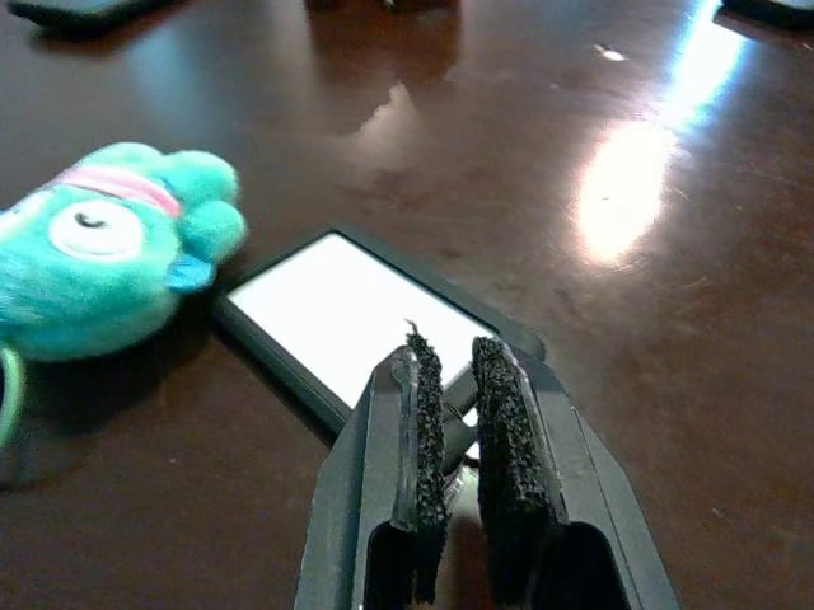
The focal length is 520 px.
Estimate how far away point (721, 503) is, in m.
0.120
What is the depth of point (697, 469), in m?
0.126
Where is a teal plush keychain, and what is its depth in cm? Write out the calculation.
Location: (129, 234)
Endpoints: (30, 193), (140, 339)
Apparent span = √((140 - 30)² + (339 - 193)²) = 183 px
Real span ≈ 5.2 cm
Distance from the camera = focal length × real span / apparent span = 520 × 5.2 / 183 = 14.8 cm
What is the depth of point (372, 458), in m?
0.073
